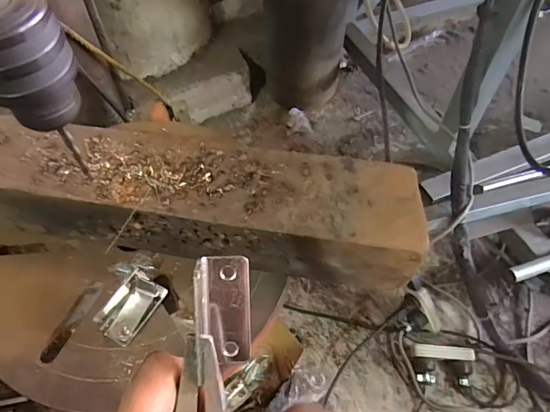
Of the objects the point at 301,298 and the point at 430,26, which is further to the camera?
the point at 430,26

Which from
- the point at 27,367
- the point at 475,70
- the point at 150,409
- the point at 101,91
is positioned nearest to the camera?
the point at 150,409

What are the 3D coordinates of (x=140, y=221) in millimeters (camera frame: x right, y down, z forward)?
(-115, 14, 355)

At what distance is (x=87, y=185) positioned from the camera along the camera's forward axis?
1.121 ft

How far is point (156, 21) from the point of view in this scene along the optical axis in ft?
3.356

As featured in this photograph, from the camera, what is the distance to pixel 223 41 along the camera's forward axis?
4.098 feet

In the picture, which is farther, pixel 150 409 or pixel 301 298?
pixel 301 298

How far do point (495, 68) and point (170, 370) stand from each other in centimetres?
79.5

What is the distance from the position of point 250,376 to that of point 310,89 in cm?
77.8

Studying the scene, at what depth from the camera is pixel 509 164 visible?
85.5cm

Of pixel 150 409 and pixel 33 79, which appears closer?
pixel 150 409

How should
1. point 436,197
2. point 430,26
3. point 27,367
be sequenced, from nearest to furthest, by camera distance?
point 27,367 < point 436,197 < point 430,26

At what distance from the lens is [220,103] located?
3.930 ft

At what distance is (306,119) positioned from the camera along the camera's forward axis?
1.210 metres

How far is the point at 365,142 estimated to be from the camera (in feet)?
3.865

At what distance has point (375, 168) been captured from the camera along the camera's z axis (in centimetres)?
35.7

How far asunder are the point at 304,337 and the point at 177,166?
632 mm

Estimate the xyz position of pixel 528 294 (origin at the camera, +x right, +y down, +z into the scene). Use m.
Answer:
(0.540, 0.189, 0.937)

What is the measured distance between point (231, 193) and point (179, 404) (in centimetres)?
17.5

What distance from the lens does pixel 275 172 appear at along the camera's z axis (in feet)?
1.167

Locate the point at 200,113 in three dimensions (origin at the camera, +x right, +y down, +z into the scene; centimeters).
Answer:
(-21.4, -26.6, 119.5)

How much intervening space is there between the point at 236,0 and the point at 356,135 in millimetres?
525

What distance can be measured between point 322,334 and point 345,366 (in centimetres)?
7.9
